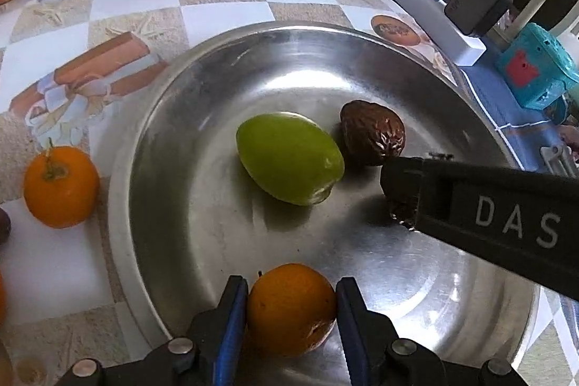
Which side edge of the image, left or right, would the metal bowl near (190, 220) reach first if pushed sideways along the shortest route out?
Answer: Left
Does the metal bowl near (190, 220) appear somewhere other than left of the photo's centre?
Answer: No
